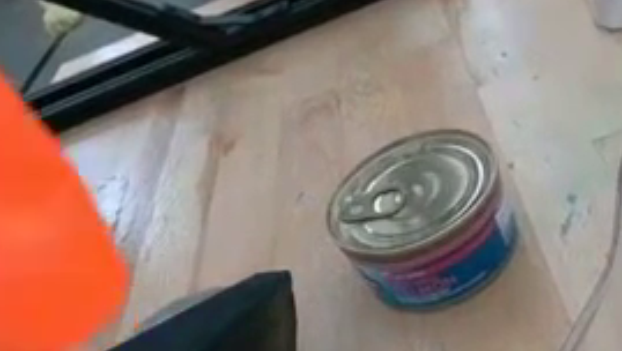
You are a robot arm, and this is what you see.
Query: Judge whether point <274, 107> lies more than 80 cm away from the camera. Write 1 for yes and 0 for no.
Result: 0
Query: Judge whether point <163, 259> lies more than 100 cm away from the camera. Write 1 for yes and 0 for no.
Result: 0
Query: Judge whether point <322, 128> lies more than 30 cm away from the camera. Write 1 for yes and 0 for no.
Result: 1
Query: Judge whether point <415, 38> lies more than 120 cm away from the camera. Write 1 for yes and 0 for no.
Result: 0
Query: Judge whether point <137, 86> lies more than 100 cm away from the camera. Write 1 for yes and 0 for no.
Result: 0
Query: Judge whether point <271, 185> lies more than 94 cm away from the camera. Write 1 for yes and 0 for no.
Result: 0
